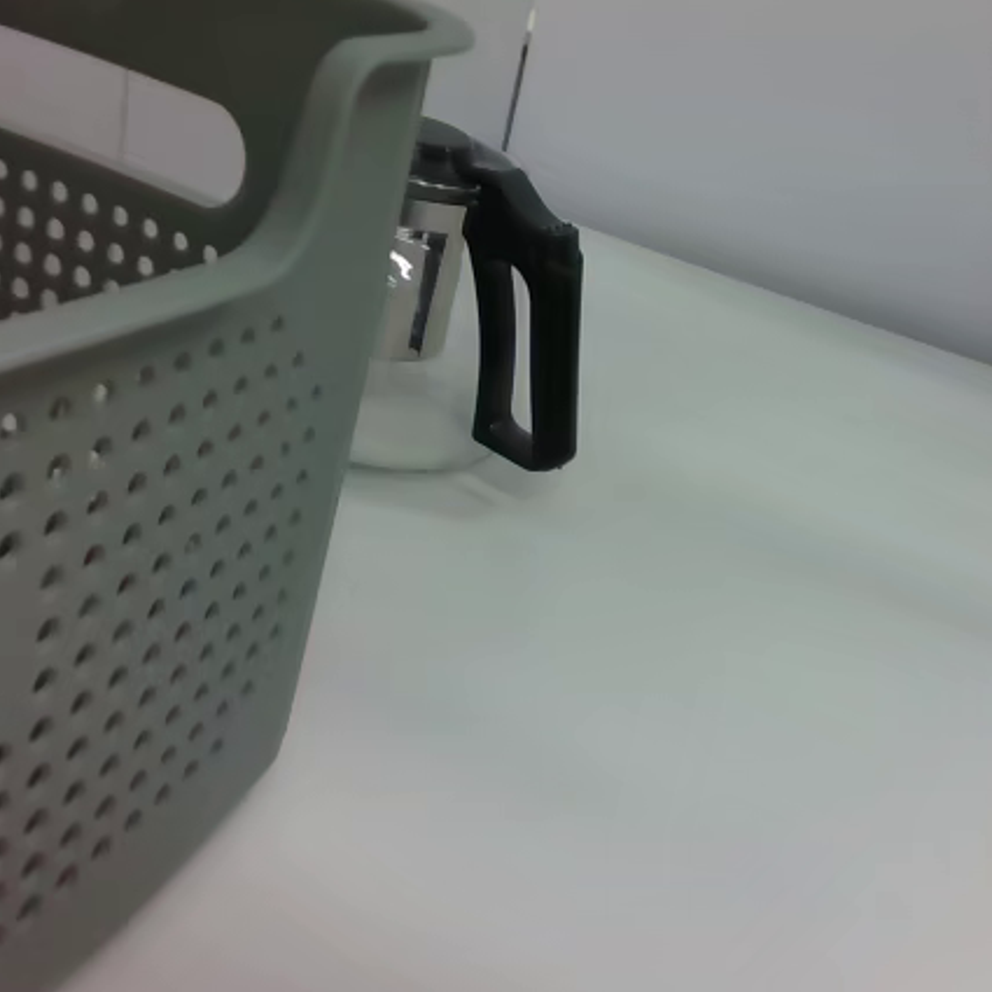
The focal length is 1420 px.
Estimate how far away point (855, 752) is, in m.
0.446
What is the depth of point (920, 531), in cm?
61.0
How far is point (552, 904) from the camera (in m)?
0.355
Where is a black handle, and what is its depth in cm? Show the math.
Pixel: (512, 232)
Edges: (520, 171), (534, 470)
Size in the image = √((534 − 520)² + (470 − 171)²) = 299 px
Real size ≈ 10.8 cm
Distance from the camera = focal length × real size ÷ size in the image = 1420 × 10.8 ÷ 299 = 51.3 cm
